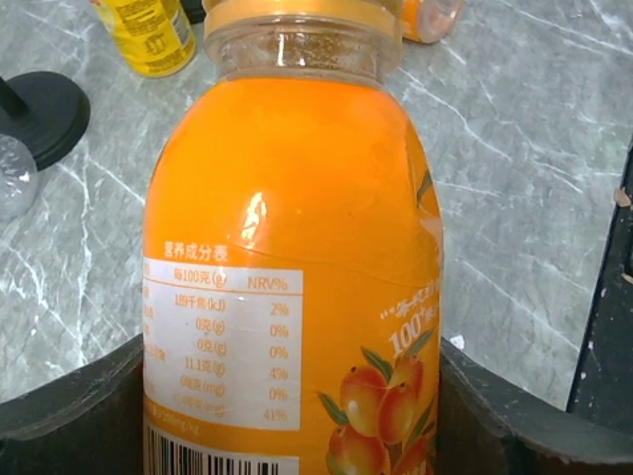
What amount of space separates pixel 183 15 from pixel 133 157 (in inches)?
5.33

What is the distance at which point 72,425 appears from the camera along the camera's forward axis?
7.8 cm

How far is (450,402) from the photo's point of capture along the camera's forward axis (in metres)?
0.10

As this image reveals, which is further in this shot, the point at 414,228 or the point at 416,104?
the point at 416,104

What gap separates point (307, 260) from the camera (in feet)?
0.27

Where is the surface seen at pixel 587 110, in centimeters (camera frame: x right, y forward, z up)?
(21.0, 40.6, 9.8)

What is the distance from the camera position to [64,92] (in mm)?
473

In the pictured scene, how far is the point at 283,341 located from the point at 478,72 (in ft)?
1.35

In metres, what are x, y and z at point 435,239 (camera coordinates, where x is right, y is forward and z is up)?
(0.023, 0.098, 0.000)

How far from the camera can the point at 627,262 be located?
339 mm

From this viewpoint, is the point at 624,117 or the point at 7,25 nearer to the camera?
the point at 624,117

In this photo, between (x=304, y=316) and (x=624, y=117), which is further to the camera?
(x=624, y=117)

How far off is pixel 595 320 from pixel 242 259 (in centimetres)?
31.4

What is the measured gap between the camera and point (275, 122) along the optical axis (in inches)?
3.48

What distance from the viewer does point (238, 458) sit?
0.08 m

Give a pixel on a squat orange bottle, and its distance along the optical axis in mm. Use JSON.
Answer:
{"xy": [289, 280], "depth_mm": 82}

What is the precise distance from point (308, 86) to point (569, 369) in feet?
0.96

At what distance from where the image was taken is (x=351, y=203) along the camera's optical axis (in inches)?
3.33
